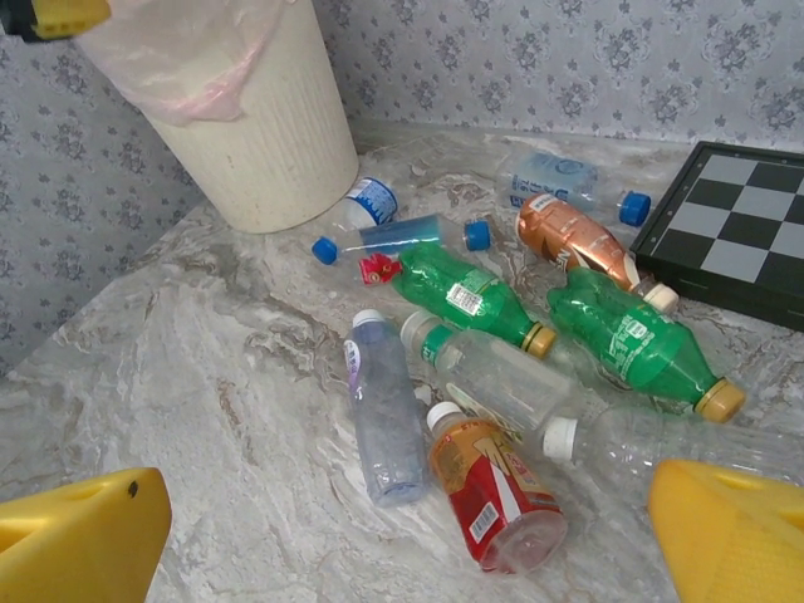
Estimate the green bottle near (651, 351)'s real width, not how big it looks in the image. No need to be exact. about 6 cm
Distance from camera: which is greater, the checkerboard or the green bottle near (651, 351)? the checkerboard
How long is the green bottle near (651, 351)? No need to be exact. about 15 cm
